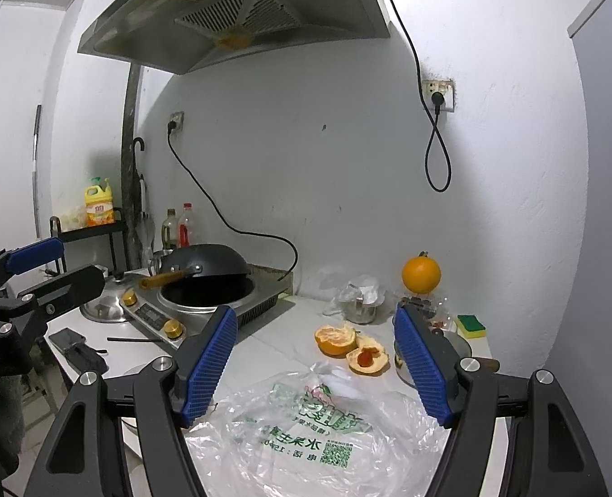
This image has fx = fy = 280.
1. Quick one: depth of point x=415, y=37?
59.7 centimetres
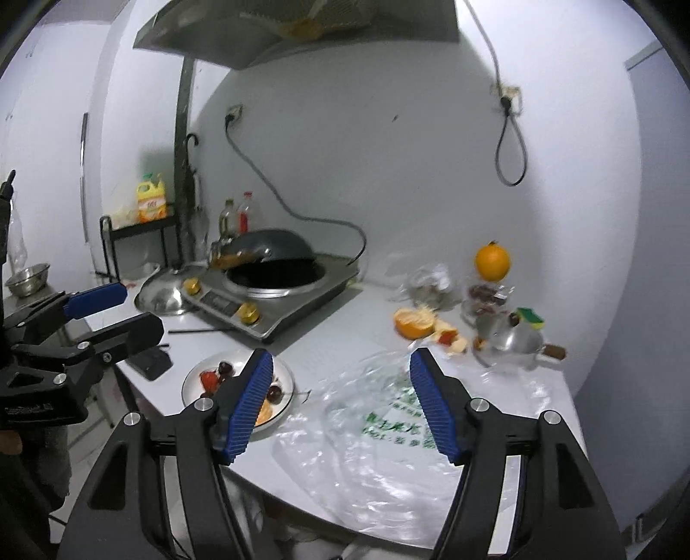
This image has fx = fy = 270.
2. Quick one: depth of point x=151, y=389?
35.9 centimetres
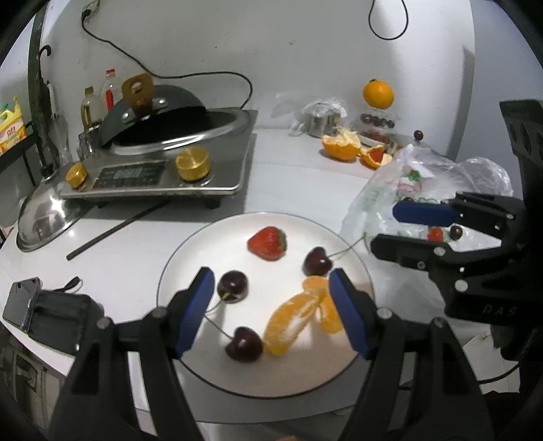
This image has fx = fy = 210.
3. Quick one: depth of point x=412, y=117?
63.0 centimetres
